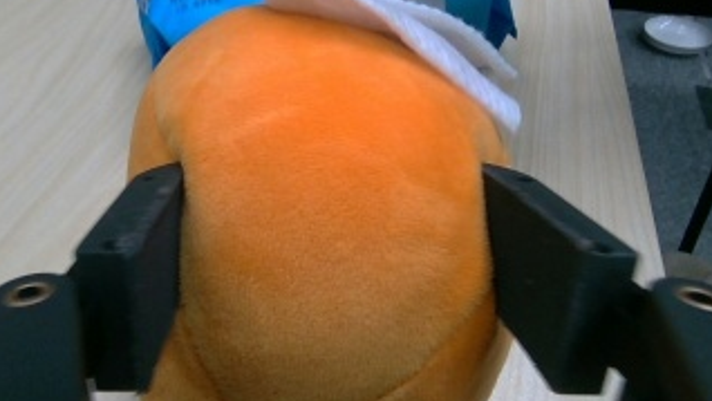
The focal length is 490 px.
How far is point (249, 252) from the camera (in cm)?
7.5
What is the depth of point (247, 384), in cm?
7.5
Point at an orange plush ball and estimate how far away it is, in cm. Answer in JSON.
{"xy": [336, 334], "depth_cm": 7.3}
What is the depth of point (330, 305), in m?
0.073
